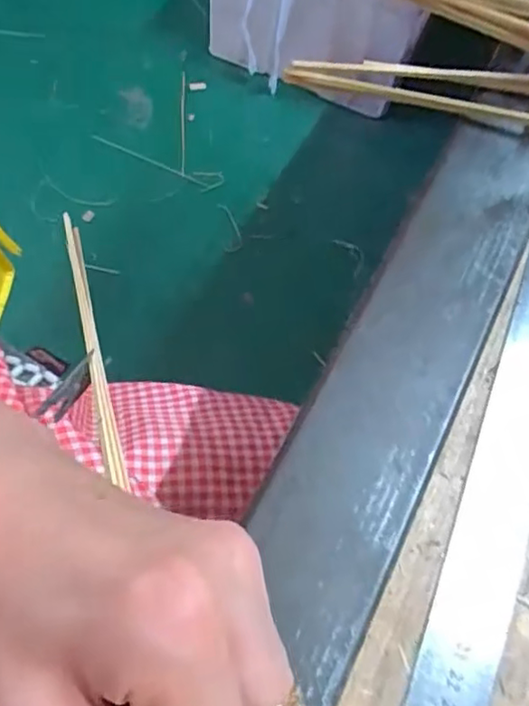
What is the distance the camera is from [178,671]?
0.432 feet

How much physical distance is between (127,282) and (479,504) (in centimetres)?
87.5

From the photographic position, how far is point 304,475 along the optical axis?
26.0 cm

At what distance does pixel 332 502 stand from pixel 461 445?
64mm

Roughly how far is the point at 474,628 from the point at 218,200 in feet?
3.174

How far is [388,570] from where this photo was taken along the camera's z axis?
0.251m

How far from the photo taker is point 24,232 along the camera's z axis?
41.86 inches

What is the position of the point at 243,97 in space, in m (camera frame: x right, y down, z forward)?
(-0.045, -0.551, 1.278)

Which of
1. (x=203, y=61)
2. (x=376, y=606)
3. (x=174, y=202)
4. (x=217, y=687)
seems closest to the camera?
(x=217, y=687)

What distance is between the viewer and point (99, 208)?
42.48 inches

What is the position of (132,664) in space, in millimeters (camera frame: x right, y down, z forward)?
(-27, 63, 132)

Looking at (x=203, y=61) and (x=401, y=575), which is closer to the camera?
(x=401, y=575)

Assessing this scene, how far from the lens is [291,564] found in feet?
0.800

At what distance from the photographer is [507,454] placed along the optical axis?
278mm

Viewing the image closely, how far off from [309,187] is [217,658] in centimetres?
107.2

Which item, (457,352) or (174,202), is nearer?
(457,352)

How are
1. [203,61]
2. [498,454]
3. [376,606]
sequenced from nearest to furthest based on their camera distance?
[376,606]
[498,454]
[203,61]

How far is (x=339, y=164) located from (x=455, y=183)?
2.886ft

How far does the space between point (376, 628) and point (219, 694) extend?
0.402 feet

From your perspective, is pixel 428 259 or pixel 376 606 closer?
pixel 376 606

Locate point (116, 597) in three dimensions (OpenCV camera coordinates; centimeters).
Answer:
(-3.2, 5.2, 13.7)

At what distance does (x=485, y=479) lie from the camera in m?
0.273

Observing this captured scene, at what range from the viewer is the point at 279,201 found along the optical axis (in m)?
1.120
